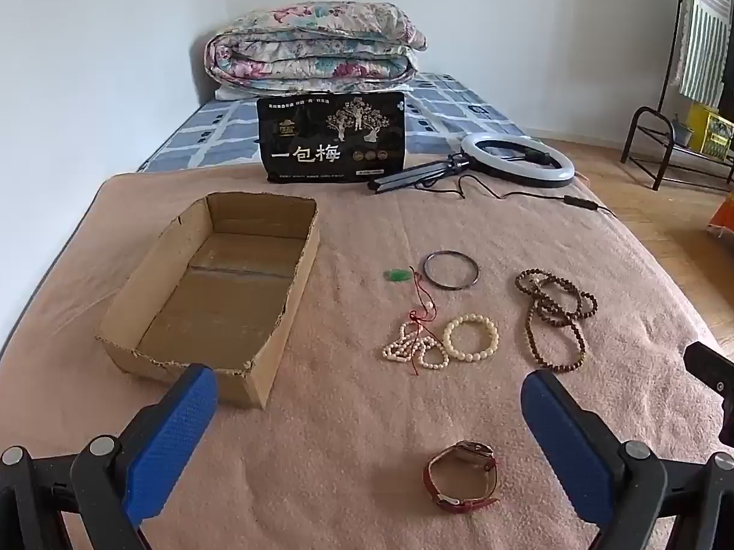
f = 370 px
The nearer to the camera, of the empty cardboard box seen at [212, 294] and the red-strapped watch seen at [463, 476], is the red-strapped watch.
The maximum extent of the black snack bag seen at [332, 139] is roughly 23.7 centimetres.
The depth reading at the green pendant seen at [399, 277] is 43.2 centimetres.
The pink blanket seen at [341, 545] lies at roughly 21.0 centimetres from the camera.
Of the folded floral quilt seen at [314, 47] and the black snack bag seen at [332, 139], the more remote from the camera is the folded floral quilt.
